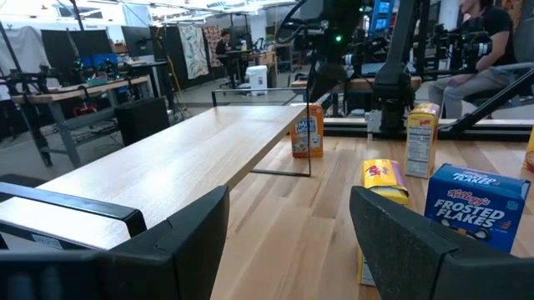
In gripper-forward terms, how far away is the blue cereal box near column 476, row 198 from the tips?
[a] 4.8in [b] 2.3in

[a]

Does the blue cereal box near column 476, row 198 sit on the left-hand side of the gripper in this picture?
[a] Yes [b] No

[b]

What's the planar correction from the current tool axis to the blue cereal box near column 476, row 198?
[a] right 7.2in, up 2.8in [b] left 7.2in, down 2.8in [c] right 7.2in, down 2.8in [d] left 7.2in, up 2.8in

[c]

